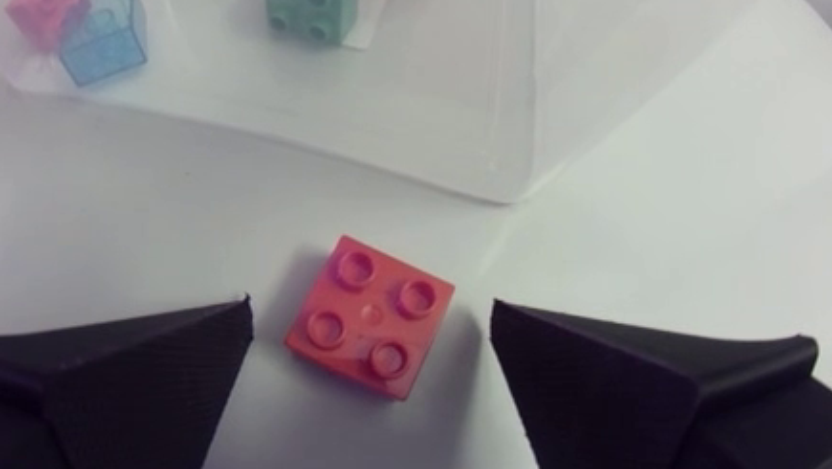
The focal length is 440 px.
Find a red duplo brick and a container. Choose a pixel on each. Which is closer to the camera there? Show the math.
Red duplo brick: at (375, 307), depth ≈ 10.1 cm
Container: at (417, 104), depth ≈ 15.2 cm
Comparison: 10.1 < 15.2
Closer: red duplo brick
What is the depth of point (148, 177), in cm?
13.1
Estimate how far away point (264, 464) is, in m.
0.098
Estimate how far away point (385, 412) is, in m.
0.107
